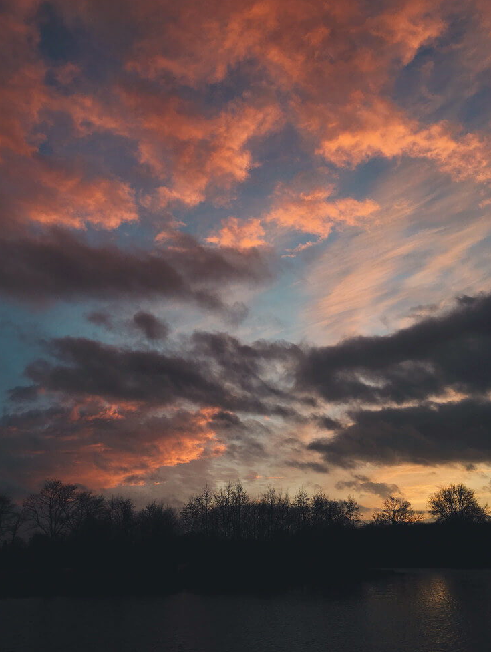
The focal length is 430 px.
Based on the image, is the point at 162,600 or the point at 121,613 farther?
the point at 162,600

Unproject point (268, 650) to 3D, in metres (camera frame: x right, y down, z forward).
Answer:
(1.68, 23.20, 30.27)

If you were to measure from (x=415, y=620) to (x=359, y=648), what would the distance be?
44.1ft

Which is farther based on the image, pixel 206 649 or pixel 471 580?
pixel 471 580

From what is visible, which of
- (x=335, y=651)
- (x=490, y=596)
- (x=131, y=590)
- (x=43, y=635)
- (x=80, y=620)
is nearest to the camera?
(x=335, y=651)

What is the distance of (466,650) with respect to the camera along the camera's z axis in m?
29.5

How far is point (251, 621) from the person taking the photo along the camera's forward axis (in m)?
41.0

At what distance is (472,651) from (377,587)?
1683 inches

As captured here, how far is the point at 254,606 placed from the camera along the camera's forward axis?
50851 mm

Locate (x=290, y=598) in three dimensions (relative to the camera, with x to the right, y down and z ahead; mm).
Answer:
(6125, 36749, 57103)

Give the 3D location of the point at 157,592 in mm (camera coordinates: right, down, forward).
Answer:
(-13438, 41149, 65550)

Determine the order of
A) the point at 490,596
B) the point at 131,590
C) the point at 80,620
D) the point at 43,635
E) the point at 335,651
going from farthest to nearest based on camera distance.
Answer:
the point at 131,590 > the point at 490,596 > the point at 80,620 > the point at 43,635 > the point at 335,651

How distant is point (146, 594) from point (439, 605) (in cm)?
4007

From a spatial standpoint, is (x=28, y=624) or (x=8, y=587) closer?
(x=28, y=624)

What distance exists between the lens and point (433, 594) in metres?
56.9

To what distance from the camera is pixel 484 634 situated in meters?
33.7

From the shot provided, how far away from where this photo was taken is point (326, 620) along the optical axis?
4086 centimetres

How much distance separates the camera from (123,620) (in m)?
42.7

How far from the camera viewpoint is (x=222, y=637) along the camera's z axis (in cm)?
3467

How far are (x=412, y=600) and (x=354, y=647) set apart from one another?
27.8 metres

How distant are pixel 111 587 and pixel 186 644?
4826 cm

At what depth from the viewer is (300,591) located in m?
64.3

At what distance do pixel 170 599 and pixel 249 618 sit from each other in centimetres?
1975
